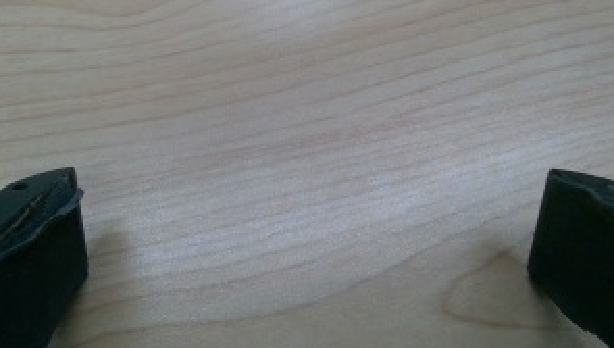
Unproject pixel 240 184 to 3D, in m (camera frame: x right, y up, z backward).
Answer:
(-0.016, -0.003, -0.108)

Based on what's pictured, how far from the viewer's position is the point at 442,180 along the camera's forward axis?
113mm

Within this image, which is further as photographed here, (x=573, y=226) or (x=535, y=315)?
(x=535, y=315)

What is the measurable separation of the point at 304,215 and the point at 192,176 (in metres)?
0.029

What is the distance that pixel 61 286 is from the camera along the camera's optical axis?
0.074m

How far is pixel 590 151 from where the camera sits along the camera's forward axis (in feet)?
0.391

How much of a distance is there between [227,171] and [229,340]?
39 millimetres

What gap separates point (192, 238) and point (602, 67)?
11.8 cm

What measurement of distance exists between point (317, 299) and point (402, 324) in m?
0.019

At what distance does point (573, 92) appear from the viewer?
12.6 cm

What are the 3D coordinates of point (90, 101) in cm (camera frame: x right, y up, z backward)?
(-5.7, 1.9, -11.3)

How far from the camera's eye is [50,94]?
0.371 ft

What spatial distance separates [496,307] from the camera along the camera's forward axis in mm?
101

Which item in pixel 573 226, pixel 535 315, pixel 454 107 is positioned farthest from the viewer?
pixel 454 107

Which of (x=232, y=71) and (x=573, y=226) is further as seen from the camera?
(x=232, y=71)

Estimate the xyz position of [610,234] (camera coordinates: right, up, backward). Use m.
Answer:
(0.046, -0.009, -0.073)

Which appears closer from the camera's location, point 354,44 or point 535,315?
point 535,315

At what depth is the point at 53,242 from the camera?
0.233ft

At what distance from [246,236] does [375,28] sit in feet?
0.229

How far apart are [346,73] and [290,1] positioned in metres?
0.029

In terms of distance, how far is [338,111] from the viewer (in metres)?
0.118

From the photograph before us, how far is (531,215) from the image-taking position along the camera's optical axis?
11.1 centimetres

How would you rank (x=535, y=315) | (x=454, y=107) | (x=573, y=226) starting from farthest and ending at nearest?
1. (x=454, y=107)
2. (x=535, y=315)
3. (x=573, y=226)
